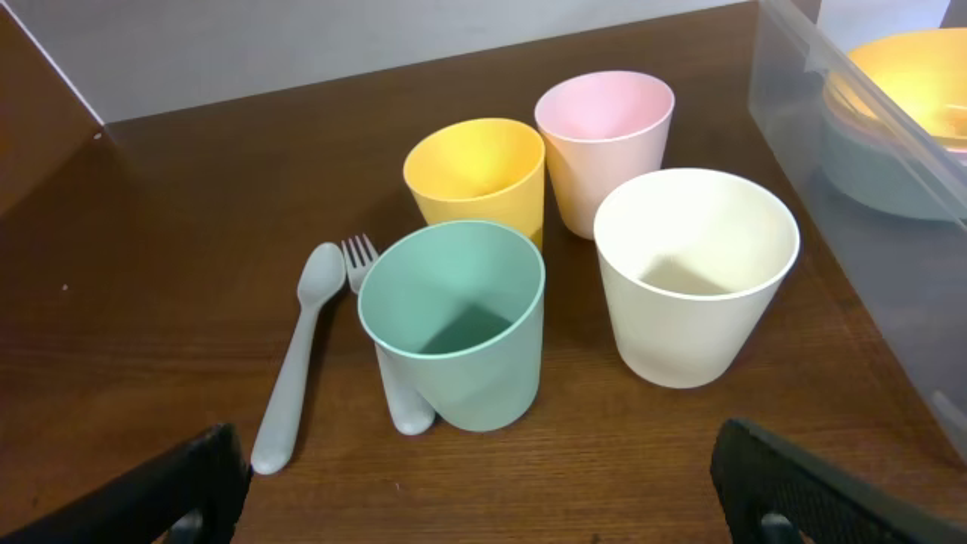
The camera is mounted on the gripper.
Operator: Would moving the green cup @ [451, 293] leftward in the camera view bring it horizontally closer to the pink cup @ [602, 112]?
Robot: no
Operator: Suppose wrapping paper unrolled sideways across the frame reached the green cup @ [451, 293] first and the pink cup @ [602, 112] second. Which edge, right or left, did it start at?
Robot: left
